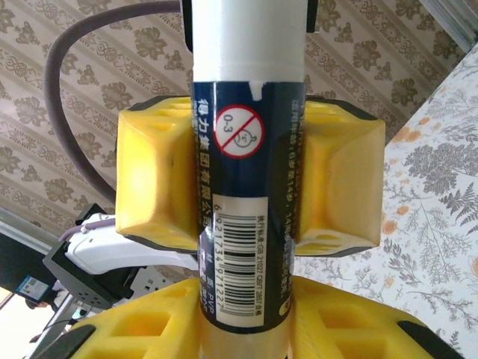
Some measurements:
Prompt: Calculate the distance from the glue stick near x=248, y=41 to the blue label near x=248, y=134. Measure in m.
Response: 0.017 m

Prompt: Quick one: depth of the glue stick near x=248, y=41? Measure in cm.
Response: 5.3 cm

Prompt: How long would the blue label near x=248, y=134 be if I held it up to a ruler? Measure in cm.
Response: 5.5 cm

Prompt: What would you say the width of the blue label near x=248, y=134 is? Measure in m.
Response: 0.021 m

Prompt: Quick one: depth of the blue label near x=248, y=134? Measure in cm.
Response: 5.6 cm

